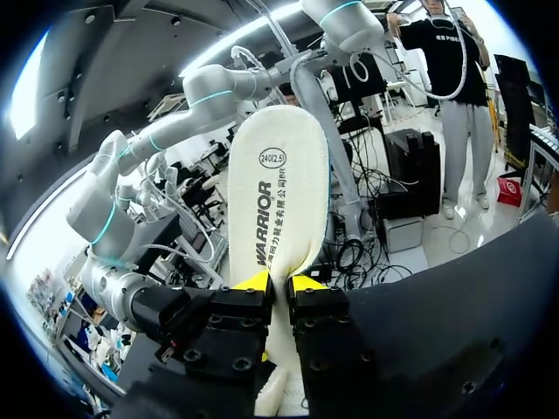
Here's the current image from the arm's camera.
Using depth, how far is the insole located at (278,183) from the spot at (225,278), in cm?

171.4 cm

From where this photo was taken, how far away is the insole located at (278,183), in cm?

10.8 cm

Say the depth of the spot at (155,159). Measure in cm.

106.8 cm

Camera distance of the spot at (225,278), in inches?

62.4 in

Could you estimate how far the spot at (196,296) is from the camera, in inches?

8.1 in

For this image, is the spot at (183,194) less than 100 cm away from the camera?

No

